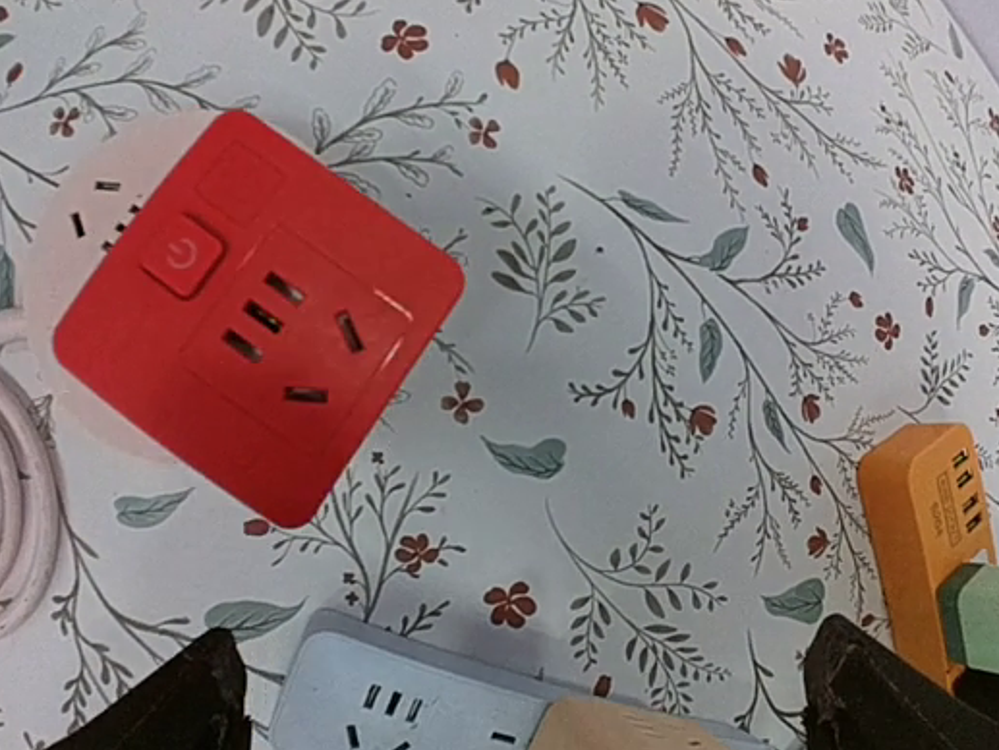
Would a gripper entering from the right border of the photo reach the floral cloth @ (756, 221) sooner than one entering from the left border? Yes.
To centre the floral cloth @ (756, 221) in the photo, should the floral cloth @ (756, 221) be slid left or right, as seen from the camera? Left.
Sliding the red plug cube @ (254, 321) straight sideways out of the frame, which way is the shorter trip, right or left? Left.
